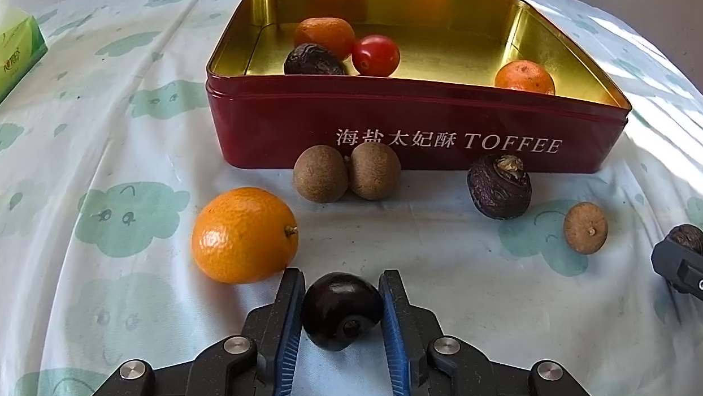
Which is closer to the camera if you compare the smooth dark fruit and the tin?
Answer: the smooth dark fruit
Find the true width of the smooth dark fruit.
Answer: 3cm
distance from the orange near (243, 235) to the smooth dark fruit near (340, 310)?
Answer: 4cm
